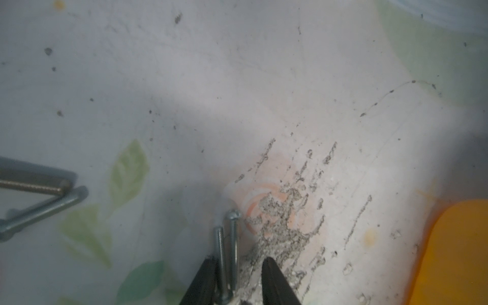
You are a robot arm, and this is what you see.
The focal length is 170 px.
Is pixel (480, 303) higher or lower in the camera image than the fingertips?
lower

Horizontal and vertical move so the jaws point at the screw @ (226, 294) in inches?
left 0.3, down 0.7

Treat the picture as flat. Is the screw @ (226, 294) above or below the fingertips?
below

